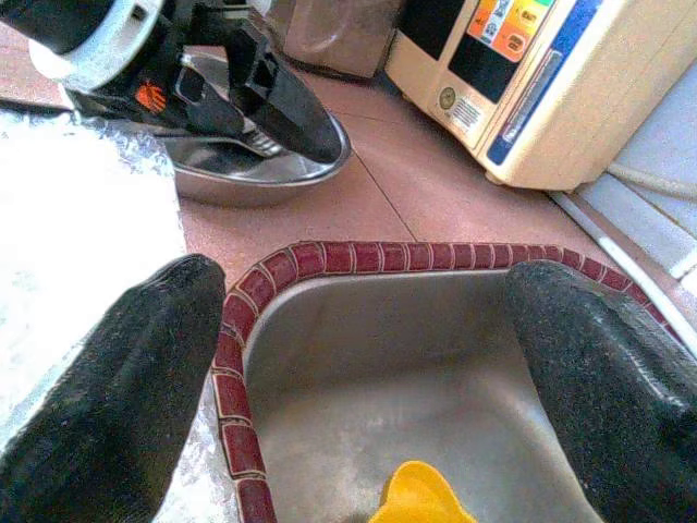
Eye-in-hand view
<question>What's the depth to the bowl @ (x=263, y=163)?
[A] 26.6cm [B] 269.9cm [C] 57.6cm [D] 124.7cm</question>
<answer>[A] 26.6cm</answer>
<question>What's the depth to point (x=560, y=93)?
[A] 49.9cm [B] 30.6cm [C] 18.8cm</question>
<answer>[B] 30.6cm</answer>
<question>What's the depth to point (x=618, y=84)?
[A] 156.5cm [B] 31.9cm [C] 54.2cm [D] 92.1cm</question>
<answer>[B] 31.9cm</answer>
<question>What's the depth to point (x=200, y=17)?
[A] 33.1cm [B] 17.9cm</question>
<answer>[B] 17.9cm</answer>
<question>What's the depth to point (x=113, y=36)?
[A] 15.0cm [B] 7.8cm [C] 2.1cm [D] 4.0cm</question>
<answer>[A] 15.0cm</answer>
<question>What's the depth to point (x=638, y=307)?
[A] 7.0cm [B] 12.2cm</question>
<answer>[A] 7.0cm</answer>
